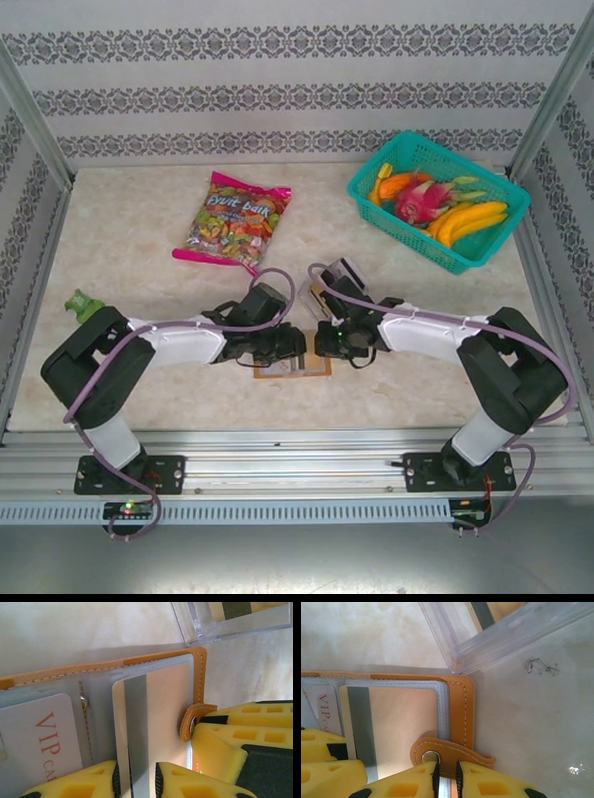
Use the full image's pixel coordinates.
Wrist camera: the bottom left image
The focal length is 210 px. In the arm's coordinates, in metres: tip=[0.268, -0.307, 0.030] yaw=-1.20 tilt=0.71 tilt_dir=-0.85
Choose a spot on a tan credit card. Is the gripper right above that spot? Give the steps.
Tan credit card: pixel (169, 709)
Where the gripper would land: (136, 769)
Offset right in the image ≈ 0.023 m
Offset up in the image ≈ 0.024 m
Image right, in the arm's axes = (cos(yaw), sin(yaw)) = (cos(-1.20), sin(-1.20)) = (0.362, -0.932)
Image up, in the arm's axes = (-sin(yaw), cos(yaw)) = (0.932, 0.362)
Move = offset right · image right + offset up · image up = 0.023 · (0.362, -0.932) + 0.024 · (0.932, 0.362) = (0.031, -0.013) m
New position = tip + move = (0.268, -0.307) + (0.031, -0.013) = (0.299, -0.320) m
Distance to move = √(0.031² + (-0.013)²) = 0.034 m
Lined up (within 0.02 m)? 0.034 ≥ 0.02, so no
